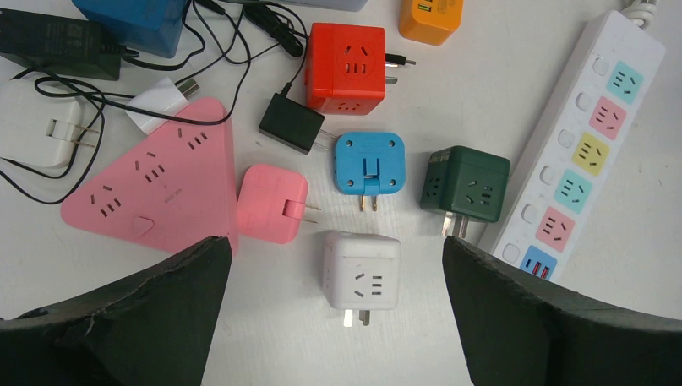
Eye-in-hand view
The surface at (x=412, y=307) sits 35.6 cm from the camera.
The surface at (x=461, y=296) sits 12.4 cm from the camera.
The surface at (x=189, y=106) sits 30.1 cm from the camera.
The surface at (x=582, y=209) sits 35.8 cm from the camera.
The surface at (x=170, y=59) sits 32.4 cm from the camera.
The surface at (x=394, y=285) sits 29.7 cm from the camera.
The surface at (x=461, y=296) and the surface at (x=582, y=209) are 30.6 cm apart.
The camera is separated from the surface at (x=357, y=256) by 29.2 cm.
